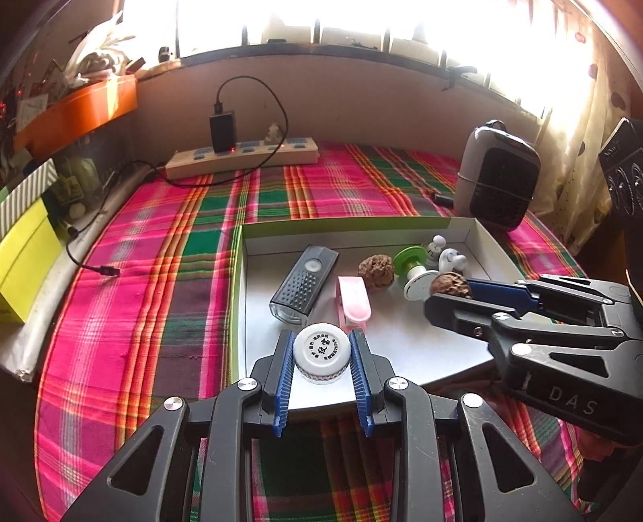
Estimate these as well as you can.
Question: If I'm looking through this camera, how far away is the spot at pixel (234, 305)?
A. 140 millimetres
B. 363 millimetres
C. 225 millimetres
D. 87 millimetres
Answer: A.

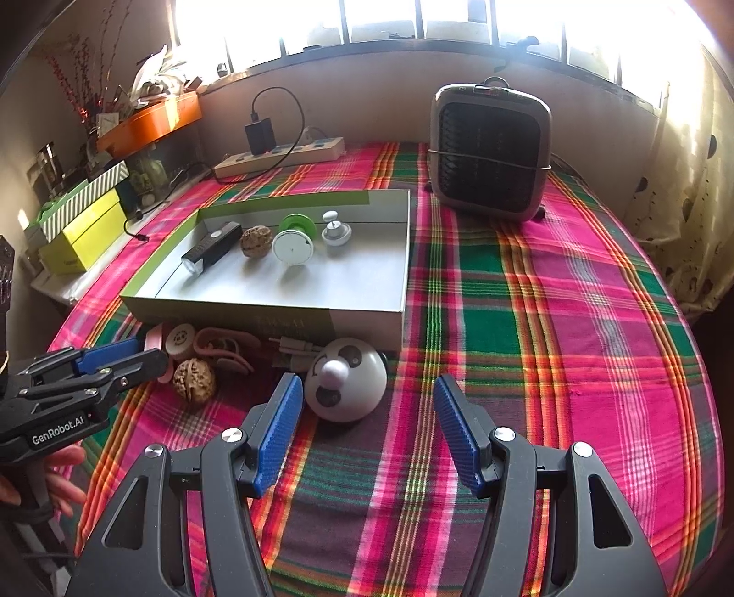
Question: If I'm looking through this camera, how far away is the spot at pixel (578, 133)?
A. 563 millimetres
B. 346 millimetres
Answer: B.

